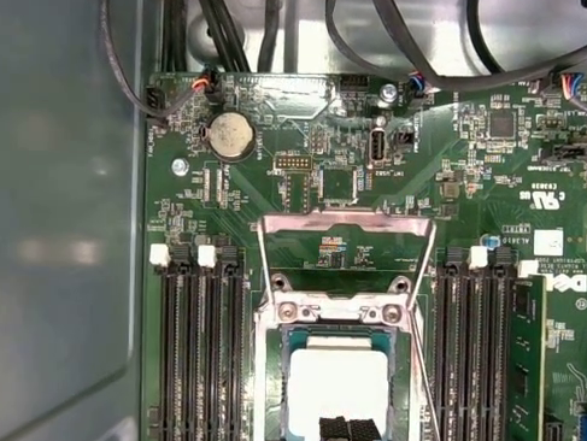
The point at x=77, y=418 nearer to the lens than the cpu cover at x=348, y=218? Yes
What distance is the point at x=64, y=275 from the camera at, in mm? It's about 161 millimeters away.
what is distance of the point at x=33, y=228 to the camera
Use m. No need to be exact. About 0.14 meters from the camera.
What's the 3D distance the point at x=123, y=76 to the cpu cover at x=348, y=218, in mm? Roughly 108 millimeters in a straight line.
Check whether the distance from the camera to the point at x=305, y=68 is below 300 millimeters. Yes
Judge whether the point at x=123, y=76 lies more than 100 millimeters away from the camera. Yes
